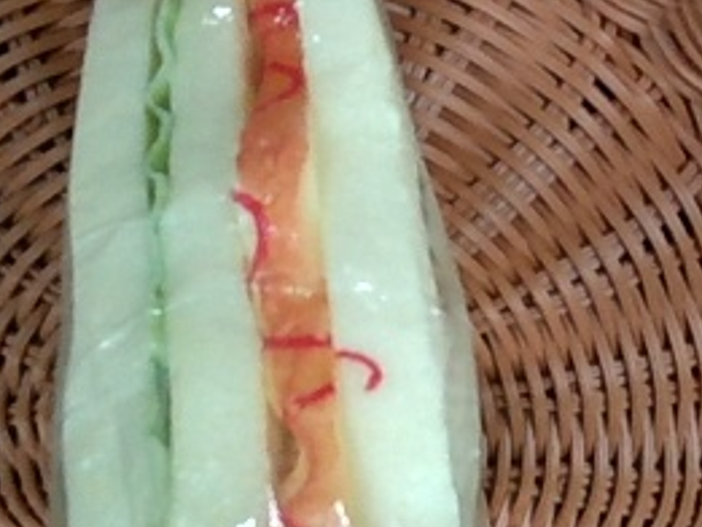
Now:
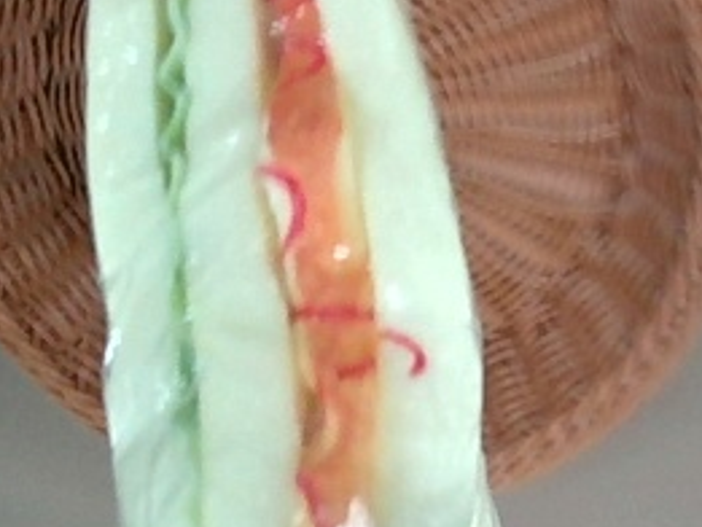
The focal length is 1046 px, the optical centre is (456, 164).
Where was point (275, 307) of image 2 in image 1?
moved
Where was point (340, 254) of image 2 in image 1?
moved
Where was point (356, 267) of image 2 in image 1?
moved
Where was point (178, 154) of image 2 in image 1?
moved
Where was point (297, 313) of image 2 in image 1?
moved
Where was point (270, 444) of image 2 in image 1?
moved
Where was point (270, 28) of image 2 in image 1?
moved
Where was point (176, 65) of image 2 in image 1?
moved
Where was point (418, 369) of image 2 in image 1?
moved
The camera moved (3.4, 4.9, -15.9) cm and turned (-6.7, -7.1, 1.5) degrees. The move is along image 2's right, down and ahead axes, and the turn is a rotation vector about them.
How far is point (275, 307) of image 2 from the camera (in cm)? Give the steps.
In image 1: it moved, so can't triangulate
Depth ≈ 13.8 cm
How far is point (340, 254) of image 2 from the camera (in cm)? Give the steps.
In image 1: it moved, so can't triangulate
Depth ≈ 14.2 cm
